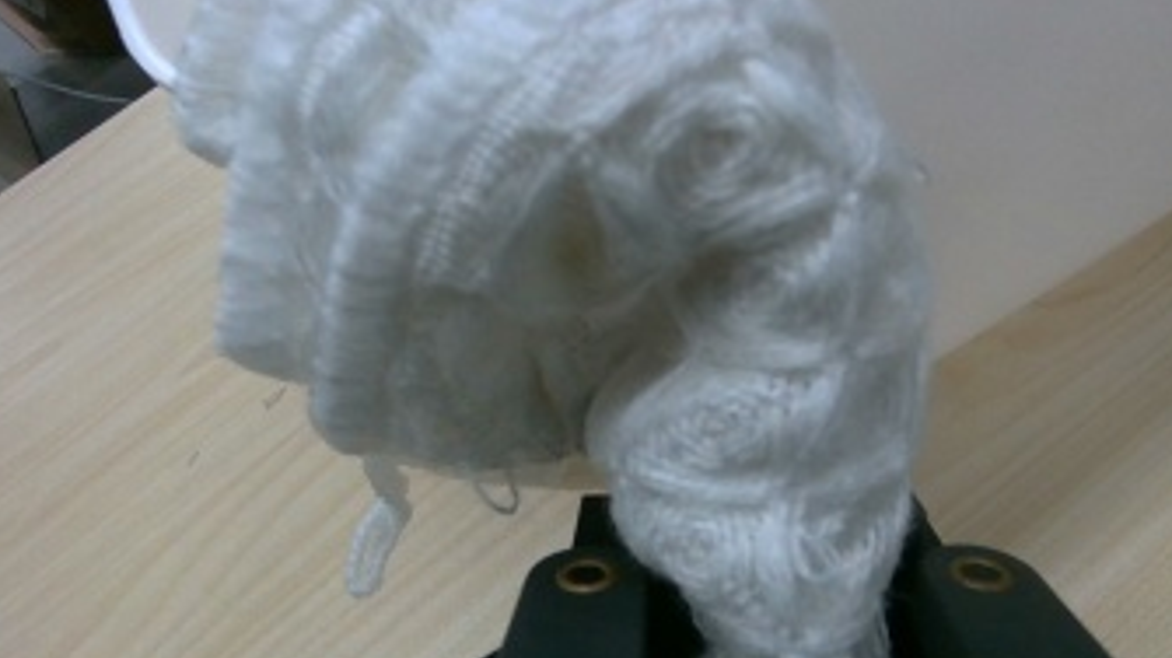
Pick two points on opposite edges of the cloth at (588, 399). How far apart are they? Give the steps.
Real span ≈ 5.7 cm
Opposite edges: (313, 399), (921, 399)
Span in pixels = 921 - 313 = 608 px
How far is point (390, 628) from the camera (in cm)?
20.7
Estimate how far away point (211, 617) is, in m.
0.221
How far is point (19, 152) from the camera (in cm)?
139.5
